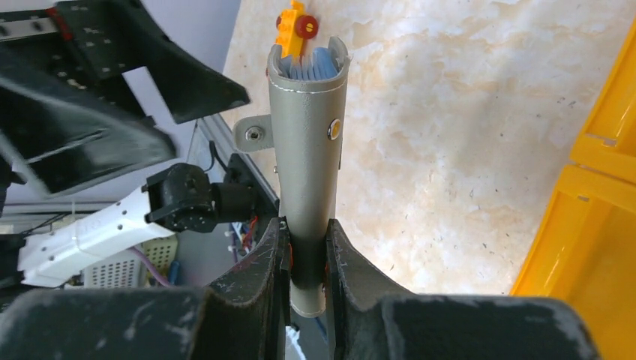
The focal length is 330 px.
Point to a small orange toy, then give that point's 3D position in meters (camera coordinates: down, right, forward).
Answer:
(292, 30), at (-0.187, -0.031, 0.399)

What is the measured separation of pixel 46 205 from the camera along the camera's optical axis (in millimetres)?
614

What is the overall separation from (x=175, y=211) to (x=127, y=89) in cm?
19.0

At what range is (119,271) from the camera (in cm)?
70.9

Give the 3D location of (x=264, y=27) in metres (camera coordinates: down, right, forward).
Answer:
(-0.242, -0.084, 0.504)

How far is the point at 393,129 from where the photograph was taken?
0.315 metres

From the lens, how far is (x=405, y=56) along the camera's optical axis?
0.303 metres

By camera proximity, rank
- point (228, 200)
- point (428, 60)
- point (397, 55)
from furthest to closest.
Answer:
point (228, 200)
point (397, 55)
point (428, 60)

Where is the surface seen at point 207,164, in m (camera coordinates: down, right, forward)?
(-0.037, -0.231, 0.674)

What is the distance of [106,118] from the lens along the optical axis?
0.523 ft

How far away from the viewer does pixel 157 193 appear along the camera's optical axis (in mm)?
421

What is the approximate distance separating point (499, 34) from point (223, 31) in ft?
1.753

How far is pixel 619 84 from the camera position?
0.161 m

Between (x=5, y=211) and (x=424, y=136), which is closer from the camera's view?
(x=424, y=136)

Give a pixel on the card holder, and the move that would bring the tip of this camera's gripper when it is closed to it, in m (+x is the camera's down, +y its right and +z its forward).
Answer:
[304, 151], offset (-0.030, 0.000, -0.049)

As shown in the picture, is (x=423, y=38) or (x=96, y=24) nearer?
(x=96, y=24)

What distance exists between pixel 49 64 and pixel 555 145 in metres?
0.336

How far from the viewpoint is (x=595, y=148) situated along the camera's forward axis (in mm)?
163

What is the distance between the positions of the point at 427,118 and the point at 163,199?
1.081 ft

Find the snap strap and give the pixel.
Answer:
[251,135]
